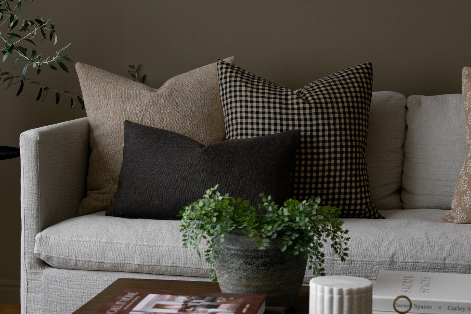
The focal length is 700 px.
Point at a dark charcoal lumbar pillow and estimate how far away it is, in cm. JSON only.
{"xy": [198, 170], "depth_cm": 203.5}
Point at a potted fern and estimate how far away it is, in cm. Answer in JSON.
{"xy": [262, 243], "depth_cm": 141.8}
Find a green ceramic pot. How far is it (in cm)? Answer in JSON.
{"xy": [259, 269], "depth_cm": 143.6}
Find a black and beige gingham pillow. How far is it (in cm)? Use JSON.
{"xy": [318, 127], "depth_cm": 213.0}
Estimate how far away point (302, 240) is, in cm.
144.1
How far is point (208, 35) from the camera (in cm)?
273.3
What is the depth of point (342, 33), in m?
2.641
